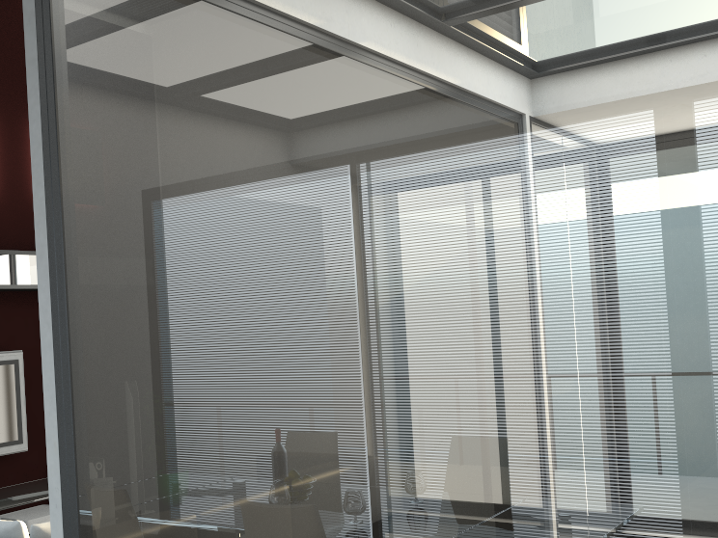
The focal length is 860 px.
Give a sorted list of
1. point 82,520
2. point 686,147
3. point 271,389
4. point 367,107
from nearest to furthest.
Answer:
point 686,147, point 367,107, point 271,389, point 82,520

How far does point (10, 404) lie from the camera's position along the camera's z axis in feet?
21.6

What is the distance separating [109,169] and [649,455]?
1385 millimetres

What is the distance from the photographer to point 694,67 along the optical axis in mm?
1331

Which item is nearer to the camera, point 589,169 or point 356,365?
point 589,169

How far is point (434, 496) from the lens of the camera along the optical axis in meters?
1.56

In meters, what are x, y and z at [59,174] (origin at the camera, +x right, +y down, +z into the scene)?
(-0.76, -0.24, 2.16)

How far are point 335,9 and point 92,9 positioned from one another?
738 mm

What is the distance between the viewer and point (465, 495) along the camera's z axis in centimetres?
153

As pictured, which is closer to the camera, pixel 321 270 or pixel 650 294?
pixel 650 294

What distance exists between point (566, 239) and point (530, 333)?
0.17 m

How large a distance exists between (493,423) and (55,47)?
1.47 m

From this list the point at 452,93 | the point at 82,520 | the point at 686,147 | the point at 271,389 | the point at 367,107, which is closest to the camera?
the point at 686,147

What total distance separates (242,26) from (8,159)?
581cm

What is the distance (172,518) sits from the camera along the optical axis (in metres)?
1.93

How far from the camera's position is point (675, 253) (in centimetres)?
134

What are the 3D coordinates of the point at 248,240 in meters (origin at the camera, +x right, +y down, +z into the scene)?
(-0.24, -0.06, 1.82)

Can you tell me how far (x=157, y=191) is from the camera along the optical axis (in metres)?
1.97

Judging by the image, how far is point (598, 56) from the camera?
1413 millimetres

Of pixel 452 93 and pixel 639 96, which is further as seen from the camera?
pixel 452 93

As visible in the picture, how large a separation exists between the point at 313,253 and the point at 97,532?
37.2 inches

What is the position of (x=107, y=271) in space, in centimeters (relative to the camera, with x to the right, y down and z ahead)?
(-61, 1, 206)

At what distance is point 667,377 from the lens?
4.40 ft
